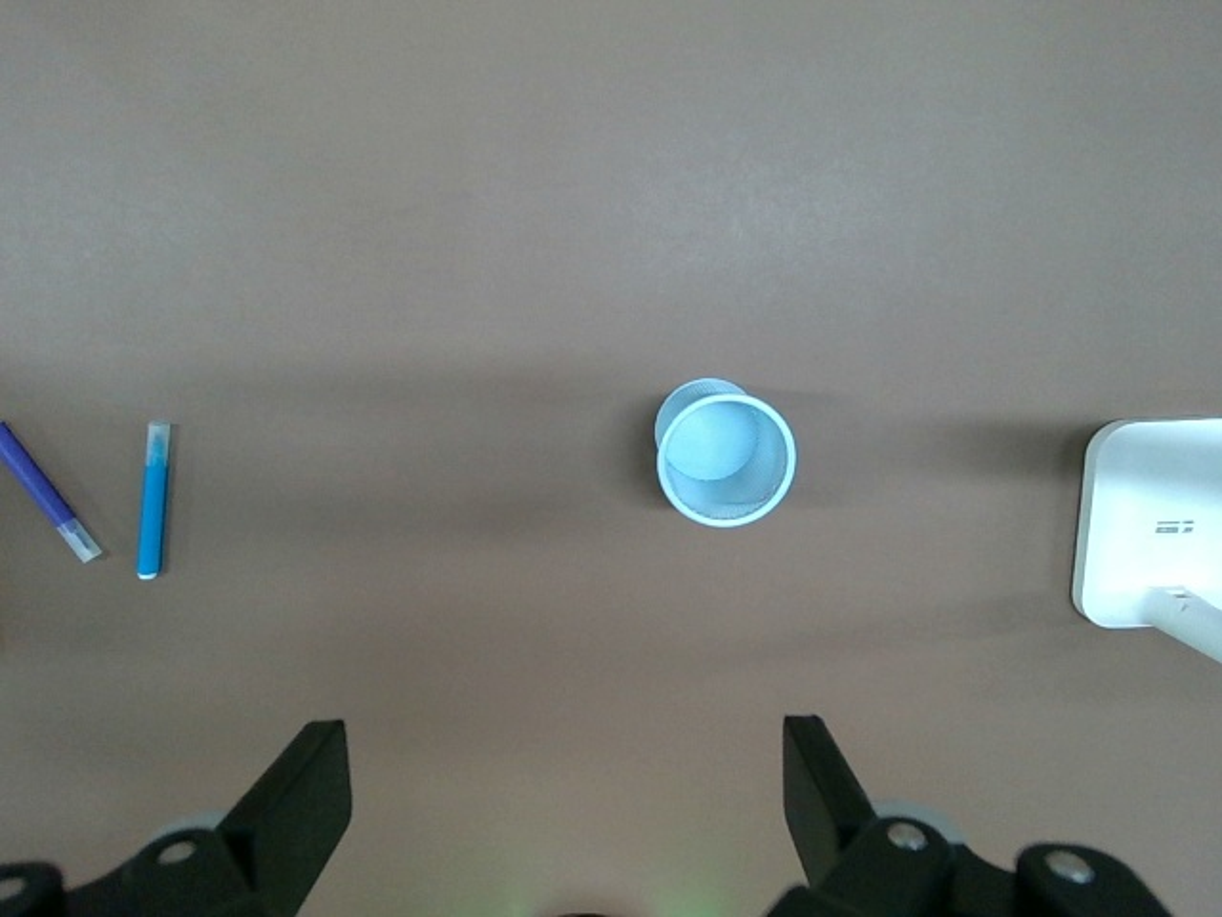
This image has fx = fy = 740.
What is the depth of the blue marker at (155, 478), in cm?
61.3
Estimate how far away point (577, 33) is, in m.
0.51
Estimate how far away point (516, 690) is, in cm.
63.2
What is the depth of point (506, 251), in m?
0.55
